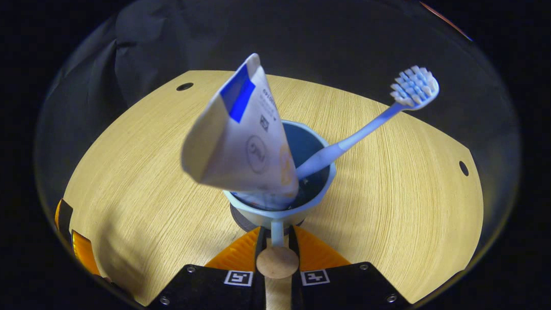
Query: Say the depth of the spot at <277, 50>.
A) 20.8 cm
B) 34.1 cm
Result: B)
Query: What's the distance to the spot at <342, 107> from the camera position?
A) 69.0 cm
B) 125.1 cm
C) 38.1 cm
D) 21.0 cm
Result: C)
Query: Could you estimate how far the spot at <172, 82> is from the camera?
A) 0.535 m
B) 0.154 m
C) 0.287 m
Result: A)
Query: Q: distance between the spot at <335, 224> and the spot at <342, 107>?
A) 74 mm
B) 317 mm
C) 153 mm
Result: B)
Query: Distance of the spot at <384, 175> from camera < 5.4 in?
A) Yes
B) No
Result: B)
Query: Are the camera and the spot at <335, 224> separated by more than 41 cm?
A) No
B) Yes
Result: A)
